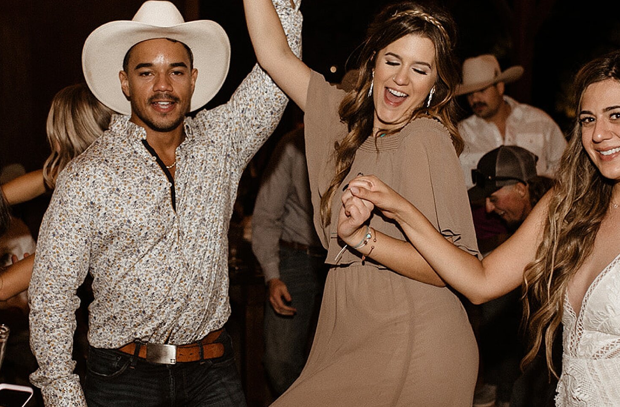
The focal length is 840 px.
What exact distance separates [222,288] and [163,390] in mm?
350

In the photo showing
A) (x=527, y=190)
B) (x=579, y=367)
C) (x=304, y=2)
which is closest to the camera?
(x=579, y=367)

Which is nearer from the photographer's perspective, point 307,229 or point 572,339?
point 572,339

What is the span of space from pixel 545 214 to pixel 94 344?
1331mm

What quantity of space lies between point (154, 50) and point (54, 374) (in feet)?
3.28

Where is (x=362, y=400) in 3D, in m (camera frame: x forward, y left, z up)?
(2.18, -0.14, -0.51)

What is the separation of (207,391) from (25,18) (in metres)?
9.15

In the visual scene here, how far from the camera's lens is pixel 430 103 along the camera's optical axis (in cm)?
231

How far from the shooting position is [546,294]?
2262 millimetres

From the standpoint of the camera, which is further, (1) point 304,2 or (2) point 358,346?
(1) point 304,2

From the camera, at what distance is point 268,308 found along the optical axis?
4.47 meters

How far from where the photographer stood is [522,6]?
12.0m

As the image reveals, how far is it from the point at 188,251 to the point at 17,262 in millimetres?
722

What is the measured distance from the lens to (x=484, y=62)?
233 inches

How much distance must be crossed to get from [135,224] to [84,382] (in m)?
0.72

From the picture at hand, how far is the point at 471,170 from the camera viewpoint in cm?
461

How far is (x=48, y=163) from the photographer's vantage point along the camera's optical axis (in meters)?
3.01

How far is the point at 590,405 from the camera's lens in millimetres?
2070

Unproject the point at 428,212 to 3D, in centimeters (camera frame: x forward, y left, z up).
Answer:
(220, -31, -3)

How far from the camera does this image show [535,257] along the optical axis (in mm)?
2264

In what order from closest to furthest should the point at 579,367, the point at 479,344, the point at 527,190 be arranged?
1. the point at 579,367
2. the point at 527,190
3. the point at 479,344

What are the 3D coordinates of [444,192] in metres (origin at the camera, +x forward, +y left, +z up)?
(2.19, -0.34, 0.03)

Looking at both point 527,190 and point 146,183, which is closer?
point 146,183
